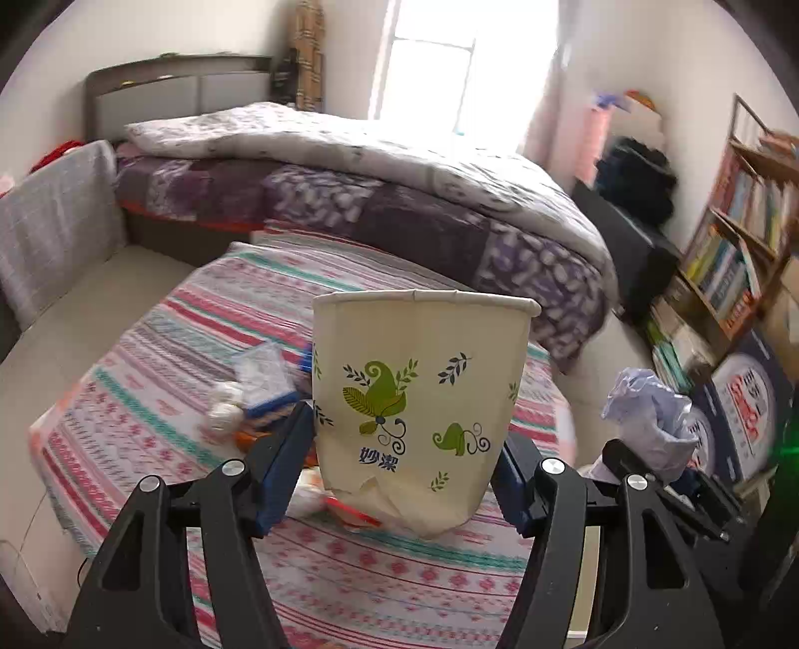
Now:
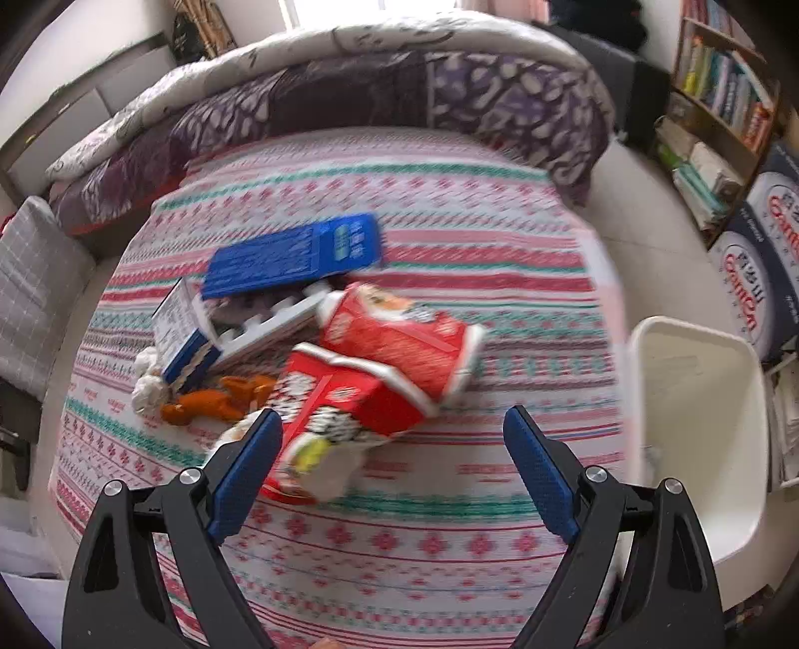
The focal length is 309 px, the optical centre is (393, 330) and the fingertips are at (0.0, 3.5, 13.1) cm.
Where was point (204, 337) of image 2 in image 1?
[297, 399]
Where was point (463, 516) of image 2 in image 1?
[451, 560]
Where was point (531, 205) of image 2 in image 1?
[530, 376]
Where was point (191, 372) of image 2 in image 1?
[275, 418]
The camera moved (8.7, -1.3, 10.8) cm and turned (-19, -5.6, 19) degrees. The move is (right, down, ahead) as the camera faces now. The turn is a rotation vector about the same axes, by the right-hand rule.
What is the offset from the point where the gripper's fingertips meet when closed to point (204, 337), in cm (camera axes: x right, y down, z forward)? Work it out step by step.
In image 1: (297, 399)
Lens distortion: too large to triangulate
Depth ≈ 20.1 cm
Right of the camera ≈ -14.2 cm
Down from the camera ≈ 0.5 cm
Offset = (right, down, depth) - fingertips = (-14.2, 0.5, 20.1) - (0.0, 3.5, 13.1) = (-14.2, -3.0, 7.0) cm
Would closing now pinch that exact spot? no
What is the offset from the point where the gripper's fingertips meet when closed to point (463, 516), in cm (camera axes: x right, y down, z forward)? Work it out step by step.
In image 1: (451, 560)
Lens distortion: too large to triangulate
Depth ≈ 15.5 cm
Right of the camera ≈ 4.2 cm
Down from the camera ≈ 11.0 cm
Offset = (right, down, depth) - fingertips = (4.2, 11.0, 15.5) - (0.0, 3.5, 13.1) = (4.2, 7.5, 2.4) cm
Would closing now pinch that exact spot? no
